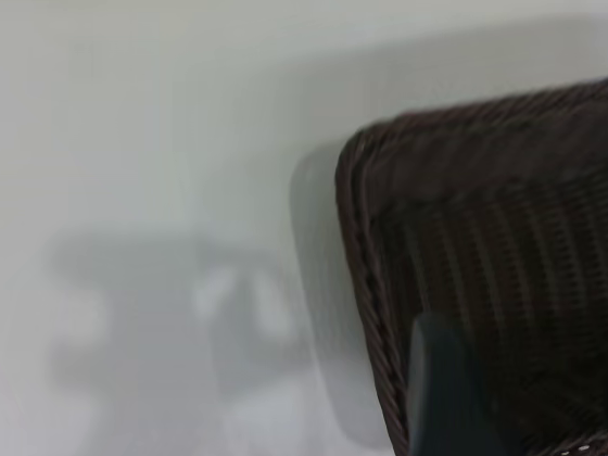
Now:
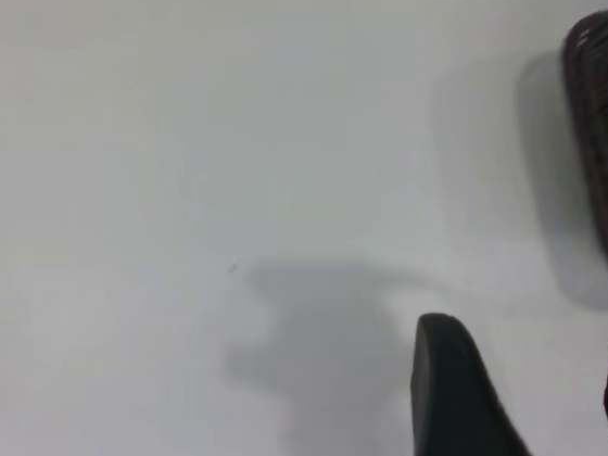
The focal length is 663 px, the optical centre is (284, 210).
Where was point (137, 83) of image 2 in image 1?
out of view
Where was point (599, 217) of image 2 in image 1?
[373, 369]
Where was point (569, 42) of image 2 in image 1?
[344, 163]
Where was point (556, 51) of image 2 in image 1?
[334, 146]
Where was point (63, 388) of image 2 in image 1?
out of view
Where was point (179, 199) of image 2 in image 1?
out of view
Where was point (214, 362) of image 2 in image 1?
out of view
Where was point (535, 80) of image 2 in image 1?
[312, 179]
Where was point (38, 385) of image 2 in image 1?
out of view
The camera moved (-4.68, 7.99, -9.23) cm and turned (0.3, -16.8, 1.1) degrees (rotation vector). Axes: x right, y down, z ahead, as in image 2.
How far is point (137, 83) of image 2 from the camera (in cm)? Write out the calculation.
Match in image 1: out of view, so can't triangulate
Depth by eye ≈ 56.3 cm
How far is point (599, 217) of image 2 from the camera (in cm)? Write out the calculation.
Match in image 1: (373, 369)
Lens distortion: small
Corrected for the turn = (373, 369) rotated by (-0.3, 16.8, -1.1) degrees = (589, 383)
Disparity in y = 383 - 217 = 166 px
Pixels from centre = 383 - 210 = 173 px
Depth = (focal length × move down - pixels from centre × move ahead) / disparity = (663 × 7.99 - 173 × (-9.23)) / 166 = (5297.37 - (-1596.79)) / 166 = 6894.16 / 166 = 41.5 cm
